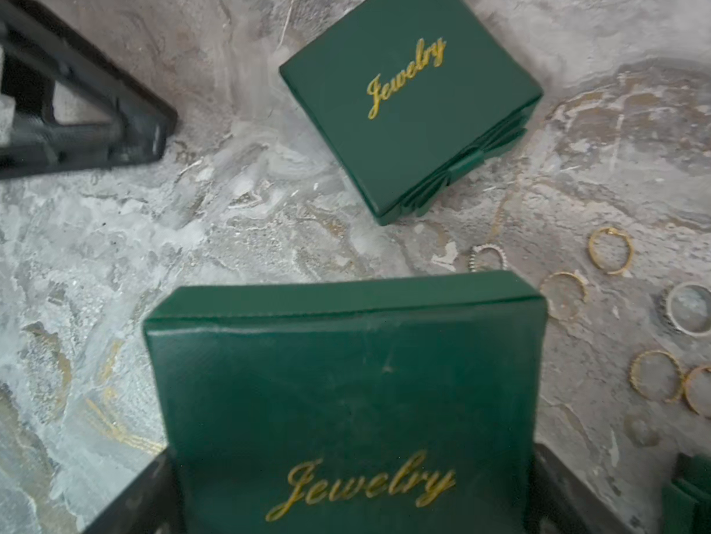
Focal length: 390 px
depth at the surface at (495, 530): 9 cm.
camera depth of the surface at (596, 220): 18 cm.
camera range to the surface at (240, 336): 8 cm.
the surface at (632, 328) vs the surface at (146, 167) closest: The surface at (632, 328).
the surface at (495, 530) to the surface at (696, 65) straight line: 22 cm.
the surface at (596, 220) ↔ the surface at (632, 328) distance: 5 cm.
